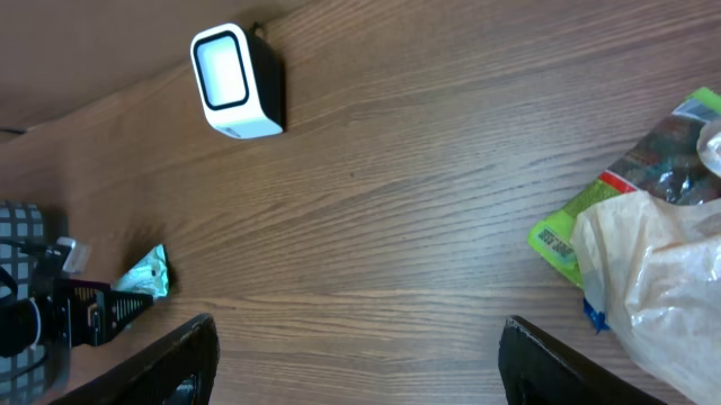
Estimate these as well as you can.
Input: Should someone behind the camera, looking the same way, grab the white rounded barcode scanner with their left or right hand to avoid reaching across their body?
A) left
B) right
Output: A
Input: Taking the top-left corner as the origin, which would have the minimum y pixel coordinate, the white rounded barcode scanner or the packet near (659,168)?
A) the white rounded barcode scanner
B) the packet
Output: A
Input: If the camera faces along -z, as in OpenGL, which would have the smaller z coordinate, the packet near (659,168) or the white rounded barcode scanner?
A) the packet
B) the white rounded barcode scanner
Output: B
Input: A robot computes the horizontal offset from the packet near (659,168) to the white rounded barcode scanner in image pixels, with x increasing rightward. Is that offset positive or negative?
A) negative
B) positive
Output: A
Input: Counting everything to the gripper's right as seen by the camera, is the packet near (659,168) one of the things counted?
A) no
B) yes
Output: B
Input: In a top-to-bottom list of what's in the photo, would the white rounded barcode scanner be placed after the packet near (659,168)?
A) yes
B) no
Output: B
